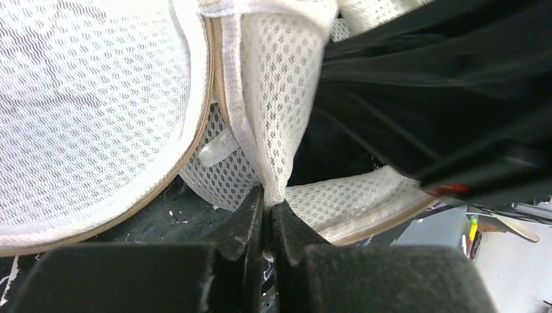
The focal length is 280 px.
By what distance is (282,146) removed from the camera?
0.119 metres

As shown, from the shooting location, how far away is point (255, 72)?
116mm

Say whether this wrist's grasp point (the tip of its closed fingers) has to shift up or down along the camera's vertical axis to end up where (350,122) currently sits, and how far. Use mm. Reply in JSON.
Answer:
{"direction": "up", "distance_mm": 36}

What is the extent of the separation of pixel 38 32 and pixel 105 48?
0.024 m

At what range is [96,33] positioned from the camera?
0.118m

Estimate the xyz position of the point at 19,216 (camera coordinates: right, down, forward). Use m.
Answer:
(-0.102, 0.023, 0.113)

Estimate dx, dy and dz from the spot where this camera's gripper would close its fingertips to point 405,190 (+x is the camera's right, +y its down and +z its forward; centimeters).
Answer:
(8.0, -0.1, 1.2)

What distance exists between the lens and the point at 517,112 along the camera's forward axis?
8.5 cm

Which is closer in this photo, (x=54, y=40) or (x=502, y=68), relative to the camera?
(x=502, y=68)

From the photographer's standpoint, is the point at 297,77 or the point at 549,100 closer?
the point at 549,100

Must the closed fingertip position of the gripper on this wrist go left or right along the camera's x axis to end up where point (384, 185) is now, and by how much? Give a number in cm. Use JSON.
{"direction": "right", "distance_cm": 6.9}

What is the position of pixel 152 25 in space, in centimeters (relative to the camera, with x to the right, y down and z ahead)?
(-5.3, -6.1, 12.6)

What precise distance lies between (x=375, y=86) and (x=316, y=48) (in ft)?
0.098

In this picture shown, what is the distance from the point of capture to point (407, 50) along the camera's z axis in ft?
0.316

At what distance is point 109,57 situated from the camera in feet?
0.398

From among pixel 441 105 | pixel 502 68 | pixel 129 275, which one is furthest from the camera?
pixel 441 105

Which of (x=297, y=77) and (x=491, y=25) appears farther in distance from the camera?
(x=297, y=77)

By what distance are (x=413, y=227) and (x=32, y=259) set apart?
1.640 feet

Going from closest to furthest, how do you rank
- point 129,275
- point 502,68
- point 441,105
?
1. point 129,275
2. point 502,68
3. point 441,105

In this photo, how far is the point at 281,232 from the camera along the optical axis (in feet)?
0.282

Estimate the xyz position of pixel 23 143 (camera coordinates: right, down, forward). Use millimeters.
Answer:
(-101, -6, 113)

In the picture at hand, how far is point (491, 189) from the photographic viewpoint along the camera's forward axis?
107mm

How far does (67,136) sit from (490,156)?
16.2 cm

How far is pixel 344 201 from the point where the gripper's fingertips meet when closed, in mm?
47

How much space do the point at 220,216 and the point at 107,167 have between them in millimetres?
108

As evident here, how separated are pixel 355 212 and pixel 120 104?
0.135 m

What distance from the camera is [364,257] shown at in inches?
1.27
